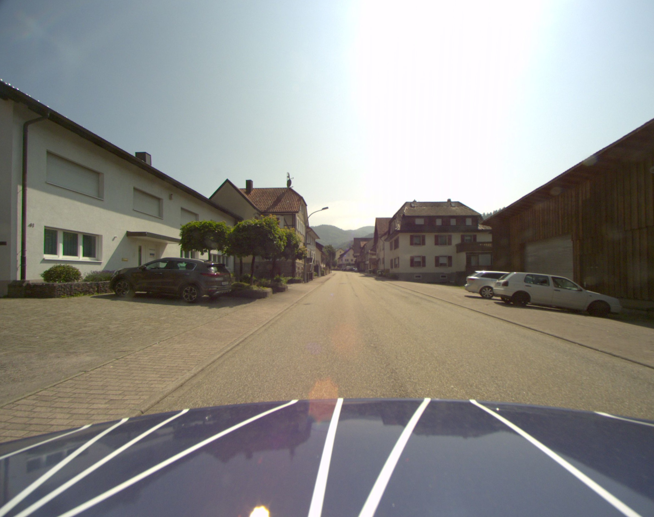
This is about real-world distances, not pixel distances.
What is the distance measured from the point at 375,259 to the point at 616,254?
59451 mm

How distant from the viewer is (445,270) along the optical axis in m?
31.2

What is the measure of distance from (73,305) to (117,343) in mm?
4887

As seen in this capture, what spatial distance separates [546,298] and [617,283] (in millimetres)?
4943

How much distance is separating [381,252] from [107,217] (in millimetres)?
47663

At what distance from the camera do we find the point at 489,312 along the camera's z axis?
8.98m

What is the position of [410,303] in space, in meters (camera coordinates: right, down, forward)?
(3.85, 2.07, 11.47)

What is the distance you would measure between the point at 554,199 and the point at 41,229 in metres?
25.5

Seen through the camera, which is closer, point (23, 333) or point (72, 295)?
point (23, 333)

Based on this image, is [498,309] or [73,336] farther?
[498,309]

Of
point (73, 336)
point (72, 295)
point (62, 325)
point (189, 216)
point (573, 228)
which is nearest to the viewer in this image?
point (73, 336)

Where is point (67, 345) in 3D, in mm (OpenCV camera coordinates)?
(-5369, 1819, 5605)

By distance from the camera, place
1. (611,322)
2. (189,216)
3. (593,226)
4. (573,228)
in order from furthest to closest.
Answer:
1. (189,216)
2. (573,228)
3. (593,226)
4. (611,322)

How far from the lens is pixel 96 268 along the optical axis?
1216cm

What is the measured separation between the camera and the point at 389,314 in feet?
28.6

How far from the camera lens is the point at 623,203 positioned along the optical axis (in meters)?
10.7

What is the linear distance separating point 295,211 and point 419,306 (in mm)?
20739

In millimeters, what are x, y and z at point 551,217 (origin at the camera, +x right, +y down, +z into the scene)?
(14458, -2623, 15807)

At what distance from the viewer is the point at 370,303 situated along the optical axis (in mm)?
11577

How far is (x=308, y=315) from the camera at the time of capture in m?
9.24

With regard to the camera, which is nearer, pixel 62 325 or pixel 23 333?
pixel 23 333

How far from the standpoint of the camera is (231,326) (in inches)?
291

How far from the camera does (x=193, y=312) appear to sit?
878 centimetres
